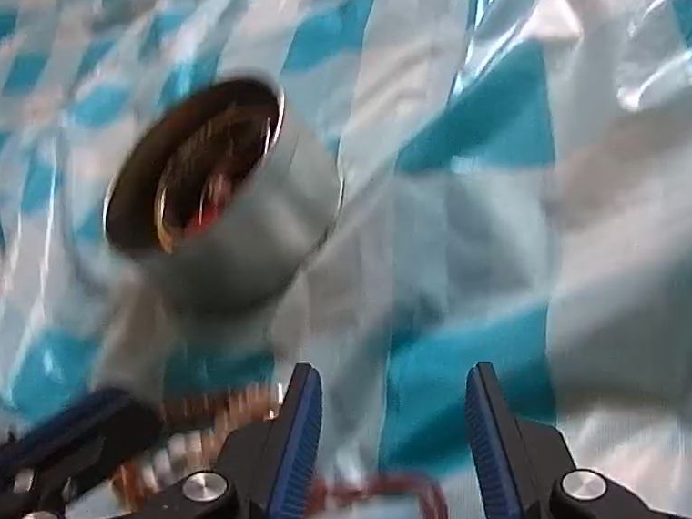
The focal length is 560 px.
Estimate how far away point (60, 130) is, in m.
0.364
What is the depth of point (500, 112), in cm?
19.6
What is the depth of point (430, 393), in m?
0.159
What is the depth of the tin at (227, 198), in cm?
21.5
